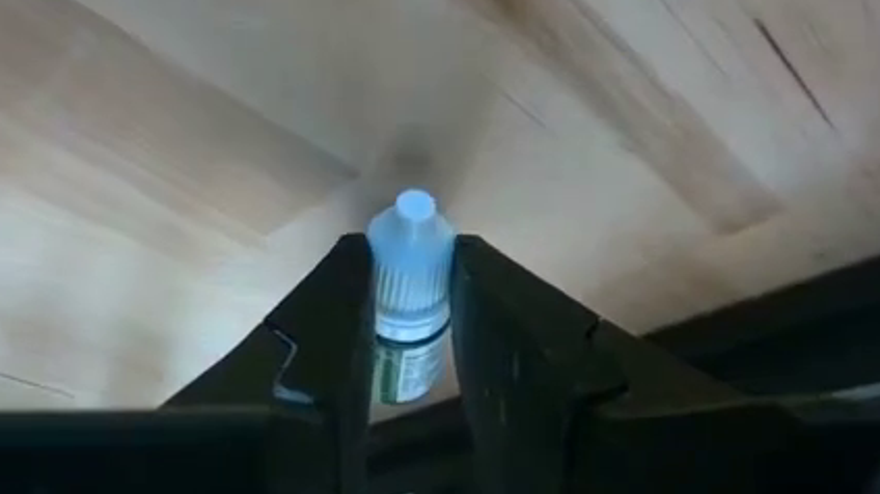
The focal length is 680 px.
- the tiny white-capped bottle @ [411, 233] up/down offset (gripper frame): up 0.9 centimetres
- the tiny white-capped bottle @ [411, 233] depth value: 10.3 centimetres
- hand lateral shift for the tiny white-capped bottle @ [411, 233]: left 0.3 centimetres
